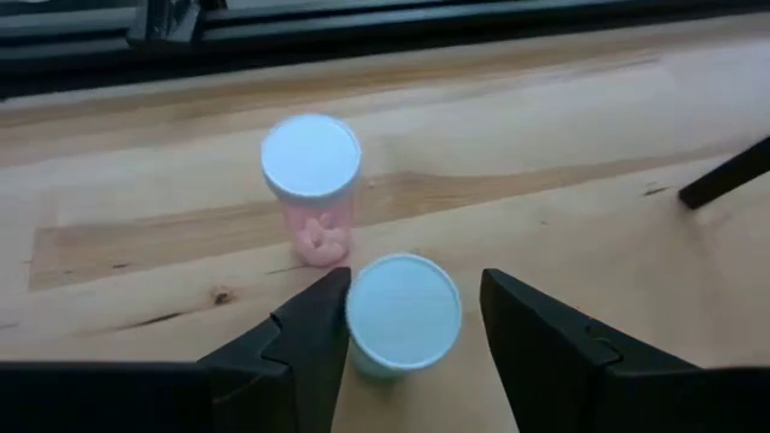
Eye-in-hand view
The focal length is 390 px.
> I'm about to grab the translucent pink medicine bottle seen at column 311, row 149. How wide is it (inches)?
approximately 0.8 inches
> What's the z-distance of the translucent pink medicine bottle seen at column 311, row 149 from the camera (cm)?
approximately 9.9 centimetres
